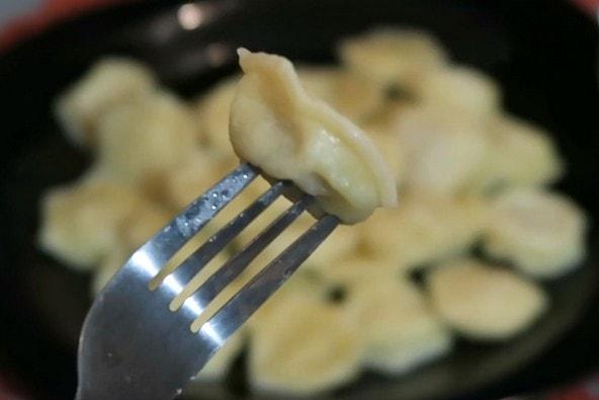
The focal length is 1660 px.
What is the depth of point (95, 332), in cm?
31.4
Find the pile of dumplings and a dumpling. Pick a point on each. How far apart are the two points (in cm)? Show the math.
Pile of dumplings: pixel (362, 259), depth ≈ 50.2 cm
Dumpling: pixel (307, 140), depth ≈ 33.1 cm
Offset in the image plane ≈ 3.1 cm
Depth offset = 50.2 - 33.1 = 17.1 cm
Total distance = √(offset in the image plane² + depth offset²) = √(3.1² + 17.1²) = 17.4 cm
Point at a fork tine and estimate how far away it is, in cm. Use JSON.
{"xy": [267, 282], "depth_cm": 33.1}
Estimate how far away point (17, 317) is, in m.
0.472
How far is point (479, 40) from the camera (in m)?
0.596
